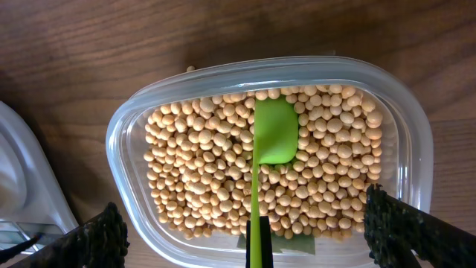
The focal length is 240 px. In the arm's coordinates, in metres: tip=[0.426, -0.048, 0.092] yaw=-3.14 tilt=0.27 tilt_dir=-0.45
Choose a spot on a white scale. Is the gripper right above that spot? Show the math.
White scale: at (35, 212)
Where the gripper would land: (257, 166)
Offset right in the image ~ -0.252 m
Offset up in the image ~ -0.105 m
Image right, in the arm's axes = (cos(yaw), sin(yaw)) = (cos(-3.14), sin(-3.14)) = (-1.000, -0.002)
Image up, in the arm's axes = (-sin(yaw), cos(yaw)) = (0.002, -1.000)
Move = offset right * image right + offset up * image up = -0.252 * (-1.000, -0.002) + (-0.105) * (0.002, -1.000) = (0.252, 0.106) m
Target = tip + move = (0.426, -0.048) + (0.252, 0.106) = (0.678, 0.058) m
Distance to move = sqrt(0.252**2 + 0.106**2) = 0.273 m
Lined up (within 0.02 m)? 0.273 >= 0.02, so no
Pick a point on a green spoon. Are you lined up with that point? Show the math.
Green spoon: at (275, 146)
Where the gripper would land: (257, 166)
Offset right in the image ~ 0.010 m
Offset up in the image ~ 0.015 m
Image right, in the arm's axes = (cos(yaw), sin(yaw)) = (cos(-3.14), sin(-3.14)) = (-1.000, -0.002)
Image up, in the arm's axes = (-sin(yaw), cos(yaw)) = (0.002, -1.000)
Move = offset right * image right + offset up * image up = 0.010 * (-1.000, -0.002) + 0.015 * (0.002, -1.000) = (-0.010, -0.015) m
Target = tip + move = (0.426, -0.048) + (-0.010, -0.015) = (0.416, -0.063) m
Distance to move = sqrt((-0.010)**2 + (-0.015)**2) = 0.018 m
Lined up (within 0.02 m)? 0.018 < 0.02, so yes
